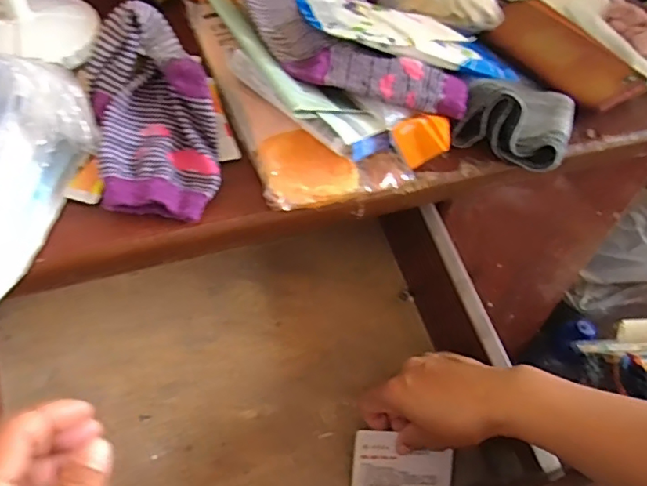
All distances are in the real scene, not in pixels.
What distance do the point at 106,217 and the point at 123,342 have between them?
165 millimetres

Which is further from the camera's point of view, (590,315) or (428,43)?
(590,315)

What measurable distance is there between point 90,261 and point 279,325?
207mm

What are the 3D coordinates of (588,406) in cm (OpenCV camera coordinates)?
(16.4, 10.1, 34.0)

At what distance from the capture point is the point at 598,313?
879 millimetres

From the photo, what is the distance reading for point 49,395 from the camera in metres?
0.446

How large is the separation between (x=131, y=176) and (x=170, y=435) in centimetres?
22.2

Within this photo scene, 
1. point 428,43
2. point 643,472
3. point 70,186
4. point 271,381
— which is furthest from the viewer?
point 271,381

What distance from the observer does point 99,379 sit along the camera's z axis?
1.507 ft

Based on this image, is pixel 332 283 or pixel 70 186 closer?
pixel 70 186

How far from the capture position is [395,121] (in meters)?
0.380

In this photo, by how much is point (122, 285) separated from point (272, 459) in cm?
20.5

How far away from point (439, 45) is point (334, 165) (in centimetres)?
13.9

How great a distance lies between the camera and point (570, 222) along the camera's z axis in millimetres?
968

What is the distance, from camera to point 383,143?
387 mm

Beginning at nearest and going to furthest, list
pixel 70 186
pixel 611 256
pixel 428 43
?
pixel 70 186 → pixel 428 43 → pixel 611 256

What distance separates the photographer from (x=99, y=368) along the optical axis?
1.521 ft

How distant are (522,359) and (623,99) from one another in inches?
20.60

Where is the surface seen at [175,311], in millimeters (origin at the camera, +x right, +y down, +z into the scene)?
(-136, 63, 500)

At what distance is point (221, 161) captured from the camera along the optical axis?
15.20 inches

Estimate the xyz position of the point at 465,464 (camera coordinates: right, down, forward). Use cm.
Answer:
(12.5, 19.4, 48.2)

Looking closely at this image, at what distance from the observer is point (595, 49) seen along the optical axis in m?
0.468

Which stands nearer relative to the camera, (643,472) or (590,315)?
(643,472)
